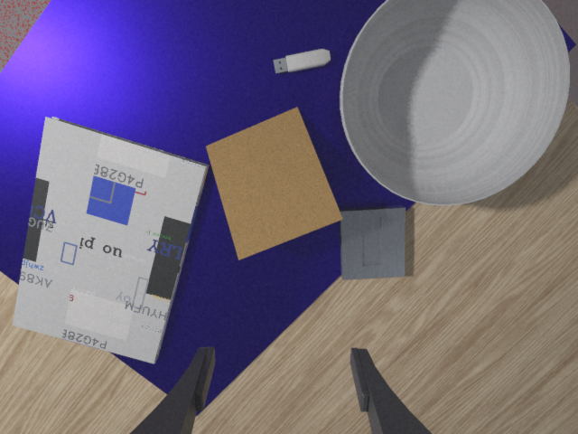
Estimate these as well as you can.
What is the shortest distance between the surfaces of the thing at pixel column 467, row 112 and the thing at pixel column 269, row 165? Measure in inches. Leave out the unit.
1.3
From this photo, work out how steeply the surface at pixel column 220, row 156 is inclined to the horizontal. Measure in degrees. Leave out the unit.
35
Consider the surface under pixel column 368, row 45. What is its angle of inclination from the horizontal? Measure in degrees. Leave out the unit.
53
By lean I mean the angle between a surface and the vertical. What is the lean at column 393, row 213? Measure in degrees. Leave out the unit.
90
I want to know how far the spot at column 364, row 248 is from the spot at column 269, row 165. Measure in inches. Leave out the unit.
5.2
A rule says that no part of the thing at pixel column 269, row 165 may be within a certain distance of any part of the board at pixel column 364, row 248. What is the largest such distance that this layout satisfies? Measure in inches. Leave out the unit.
0.4
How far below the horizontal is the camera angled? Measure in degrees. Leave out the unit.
75
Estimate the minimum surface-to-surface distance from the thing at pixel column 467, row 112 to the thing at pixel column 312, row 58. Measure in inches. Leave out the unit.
1.2
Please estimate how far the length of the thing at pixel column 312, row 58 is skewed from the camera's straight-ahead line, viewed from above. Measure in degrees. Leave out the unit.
78
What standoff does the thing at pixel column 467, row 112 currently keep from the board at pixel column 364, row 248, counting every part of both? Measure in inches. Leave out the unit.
1.4
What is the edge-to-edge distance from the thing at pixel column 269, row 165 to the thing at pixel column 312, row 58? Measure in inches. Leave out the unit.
1.3
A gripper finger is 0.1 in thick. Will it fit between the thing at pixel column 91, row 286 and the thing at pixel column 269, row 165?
Yep.
